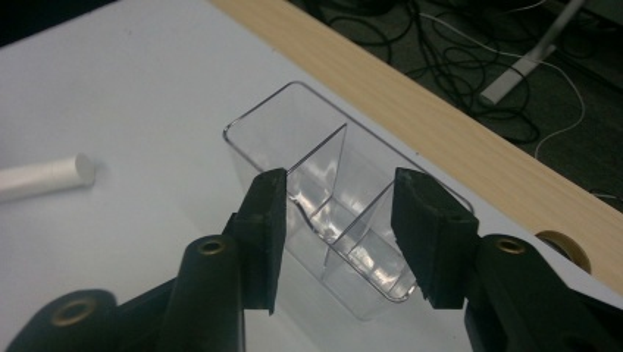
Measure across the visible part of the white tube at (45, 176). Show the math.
True size ≈ 2.3 cm
Edges: (43, 162), (49, 191)
Apparent size = sqrt((49 - 43)^2 + (191 - 162)^2) = 30 px
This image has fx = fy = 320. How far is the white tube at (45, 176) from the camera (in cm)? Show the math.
Depth = focal length * true size / apparent size = 320 * 2.3 / 30 = 24.5 cm
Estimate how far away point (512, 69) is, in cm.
129.7
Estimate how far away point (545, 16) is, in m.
1.509
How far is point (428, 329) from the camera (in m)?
0.220
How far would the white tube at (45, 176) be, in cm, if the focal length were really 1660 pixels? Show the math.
Depth = focal length * true size / apparent size = 1660 * 2.3 / 30 = 127.3 cm
